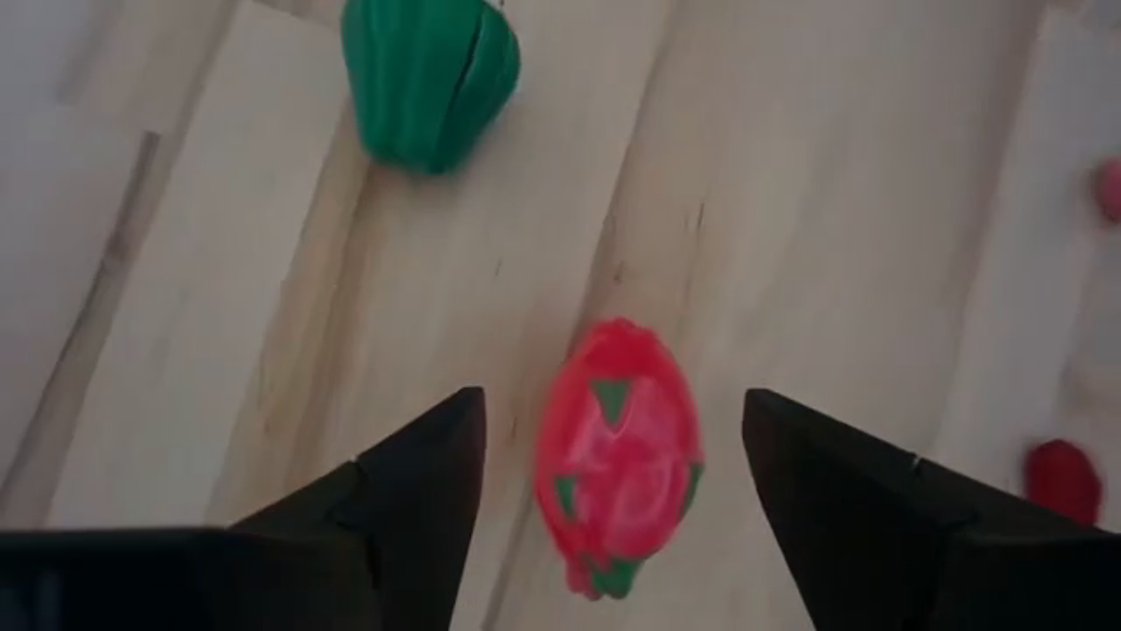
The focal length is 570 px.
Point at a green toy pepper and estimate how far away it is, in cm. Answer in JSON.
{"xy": [430, 49], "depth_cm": 15.0}
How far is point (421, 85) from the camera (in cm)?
15.2
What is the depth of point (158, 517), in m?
0.17
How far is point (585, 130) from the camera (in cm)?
19.5
